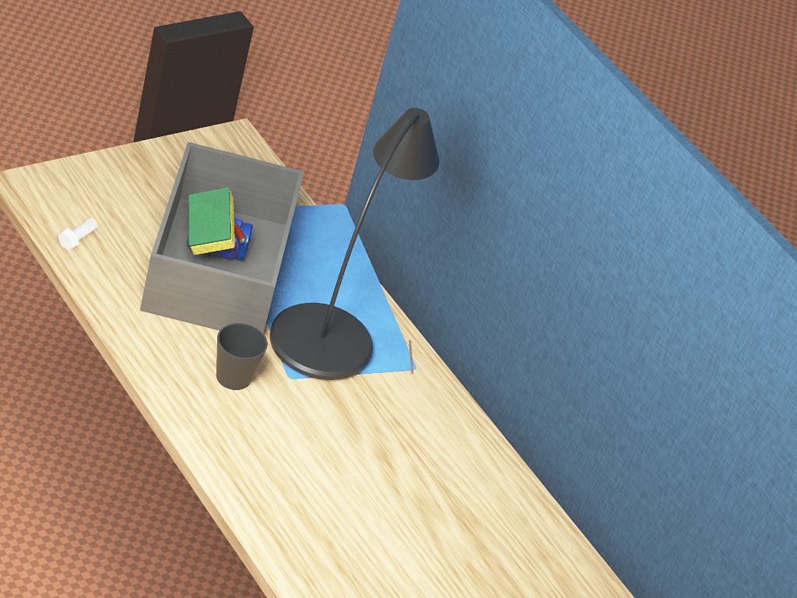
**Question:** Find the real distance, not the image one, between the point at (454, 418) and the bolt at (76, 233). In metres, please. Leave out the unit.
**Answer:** 0.69

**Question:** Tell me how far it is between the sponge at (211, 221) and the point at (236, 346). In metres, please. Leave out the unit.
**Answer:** 0.23

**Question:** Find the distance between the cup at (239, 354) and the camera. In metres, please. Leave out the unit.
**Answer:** 3.41

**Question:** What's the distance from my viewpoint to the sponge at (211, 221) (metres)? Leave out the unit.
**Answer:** 3.50

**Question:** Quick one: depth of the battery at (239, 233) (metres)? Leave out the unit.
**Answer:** 3.52

